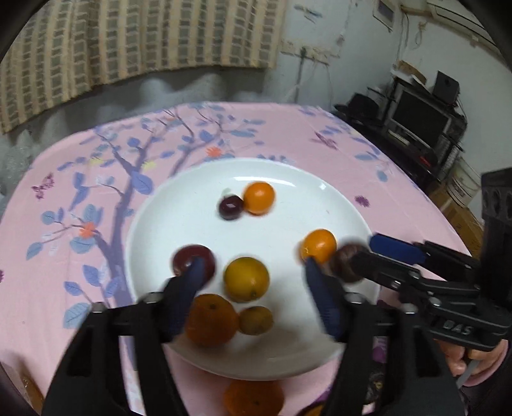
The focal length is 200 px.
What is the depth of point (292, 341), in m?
0.139
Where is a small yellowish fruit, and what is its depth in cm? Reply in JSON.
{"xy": [256, 320], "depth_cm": 13.2}
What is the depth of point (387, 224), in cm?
25.5
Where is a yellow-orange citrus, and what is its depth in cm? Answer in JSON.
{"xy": [246, 280], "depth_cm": 14.5}
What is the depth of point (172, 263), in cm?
14.8
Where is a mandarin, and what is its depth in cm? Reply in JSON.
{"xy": [211, 320], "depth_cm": 11.9}
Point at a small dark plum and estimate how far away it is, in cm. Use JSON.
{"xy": [230, 207], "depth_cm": 21.4}
